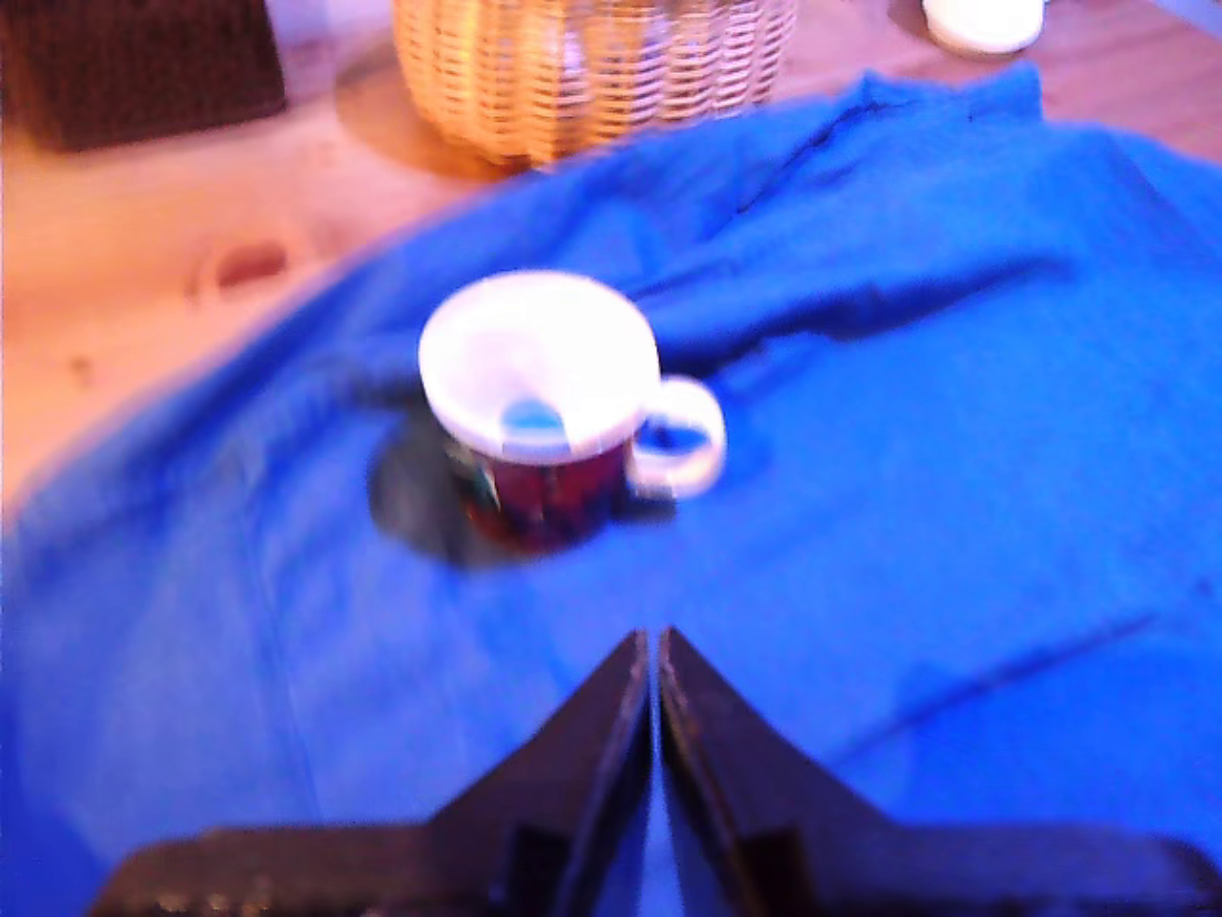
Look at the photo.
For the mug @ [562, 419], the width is 0.08m.
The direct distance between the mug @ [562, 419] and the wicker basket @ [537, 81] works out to 0.23m.
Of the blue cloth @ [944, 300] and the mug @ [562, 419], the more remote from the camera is the blue cloth.
